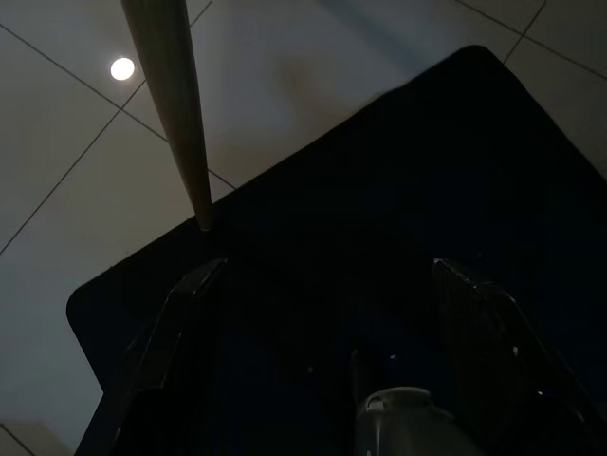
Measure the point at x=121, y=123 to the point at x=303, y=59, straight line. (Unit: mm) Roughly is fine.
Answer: 414
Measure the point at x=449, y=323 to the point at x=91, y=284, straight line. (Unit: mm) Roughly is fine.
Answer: 781
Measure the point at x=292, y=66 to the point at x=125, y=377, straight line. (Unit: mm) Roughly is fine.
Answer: 832
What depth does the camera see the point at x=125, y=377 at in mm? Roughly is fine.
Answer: 67
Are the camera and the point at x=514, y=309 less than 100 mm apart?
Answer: yes
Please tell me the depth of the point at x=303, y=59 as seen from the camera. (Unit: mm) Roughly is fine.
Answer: 816
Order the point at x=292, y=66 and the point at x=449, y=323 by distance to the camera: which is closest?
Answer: point at x=449, y=323
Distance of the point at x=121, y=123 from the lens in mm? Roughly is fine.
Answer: 818
